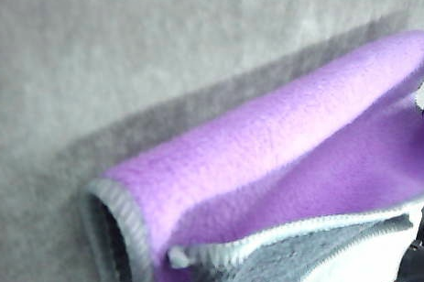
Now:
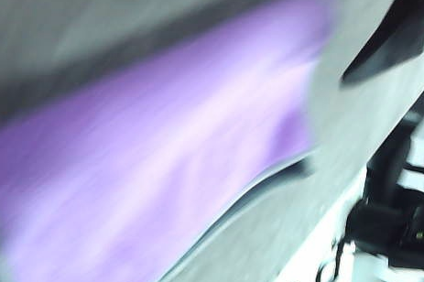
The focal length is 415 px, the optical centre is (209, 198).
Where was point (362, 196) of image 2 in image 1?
[416, 239]
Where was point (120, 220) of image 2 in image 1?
hidden
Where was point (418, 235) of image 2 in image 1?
out of view
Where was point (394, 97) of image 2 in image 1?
out of view
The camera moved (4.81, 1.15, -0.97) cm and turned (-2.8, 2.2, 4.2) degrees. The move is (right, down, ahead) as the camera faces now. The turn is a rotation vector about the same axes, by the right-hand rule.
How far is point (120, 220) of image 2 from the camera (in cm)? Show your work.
In image 1: hidden, so can't triangulate
Depth by eye ≈ 17.7 cm
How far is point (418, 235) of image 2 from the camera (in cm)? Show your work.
In image 1: out of view, so can't triangulate
Depth by eye ≈ 54.7 cm
